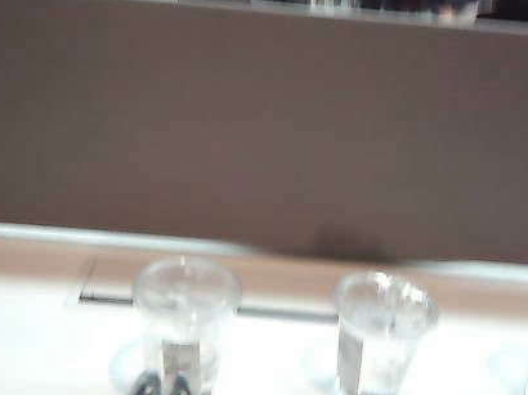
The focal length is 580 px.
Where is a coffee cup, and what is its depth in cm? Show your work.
Location: (381, 340)
Endpoints: (338, 339), (421, 339)
Size in the image = 421 - 338 = 83 px
Actual size ~ 7.4 cm
Depth = focal length * actual size / size in the image = 580 * 7.4 / 83 = 51.7 cm
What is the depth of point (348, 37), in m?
0.68
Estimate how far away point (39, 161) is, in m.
0.76
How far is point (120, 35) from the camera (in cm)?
68.7
